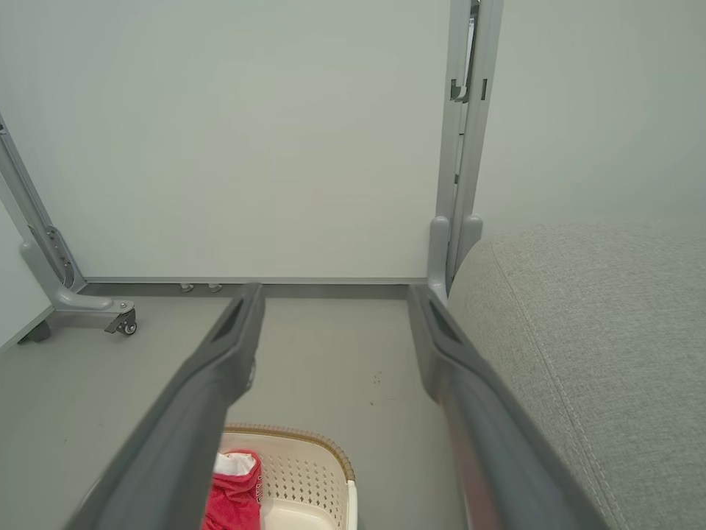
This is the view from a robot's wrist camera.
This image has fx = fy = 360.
How far is the surface at [52, 414] away from the surface at [382, 108]? In inches, please. -> 35.0
Work out how far the surface at [513, 337] is from the camera's viewpoint. In inches, please. -> 14.5
Checking: how far is the surface at [52, 414] from my camera right now? In inches, please. -> 26.1
Which is more close to camera, the surface at [59, 375] or the surface at [200, 369]? -> surface at [200, 369]
